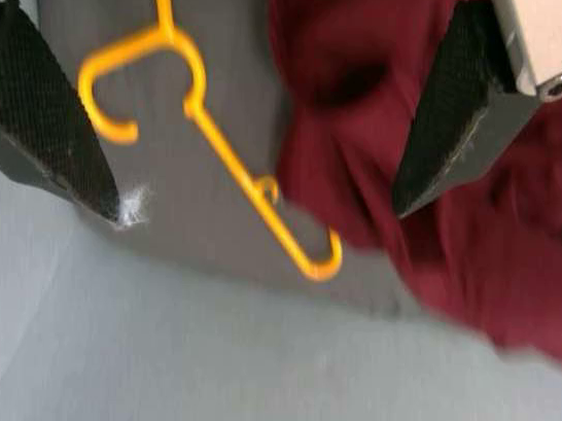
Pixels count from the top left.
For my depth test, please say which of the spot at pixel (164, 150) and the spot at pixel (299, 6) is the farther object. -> The spot at pixel (164, 150).
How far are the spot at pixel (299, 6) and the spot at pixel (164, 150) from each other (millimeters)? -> Somewhere around 209 mm.
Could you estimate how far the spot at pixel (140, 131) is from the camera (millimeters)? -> Its depth is about 400 mm.
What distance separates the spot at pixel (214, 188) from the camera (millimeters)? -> 409 mm or so.
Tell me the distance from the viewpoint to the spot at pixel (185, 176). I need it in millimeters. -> 404 mm from the camera.
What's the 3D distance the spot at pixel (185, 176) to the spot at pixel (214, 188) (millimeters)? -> roughly 36 mm
